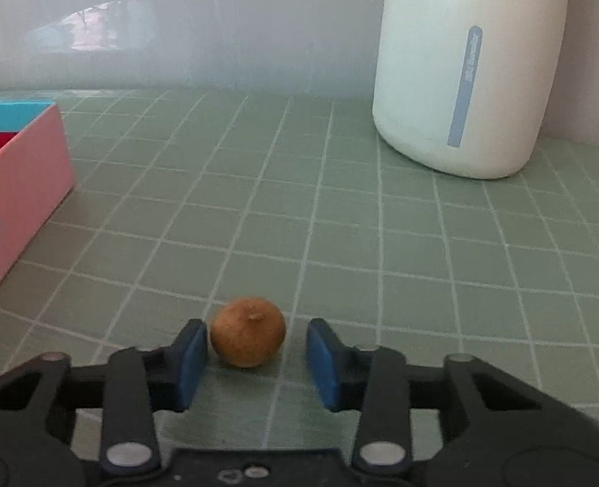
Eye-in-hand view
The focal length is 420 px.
**Question:** In the actual world, point 570,58 is how far from point 377,150? In meters, please.
**Answer:** Roughly 0.23 metres

**Question:** Point 207,178: less than 0.43 metres from camera? (Y/N)
**Answer:** Y

**Question:** I'm wondering how far point 383,207 is from point 207,178. In meters, please.
**Answer:** Roughly 0.11 metres

**Question:** Depth estimate for point 570,58, please. In meters, please.
**Answer:** Roughly 0.32 metres

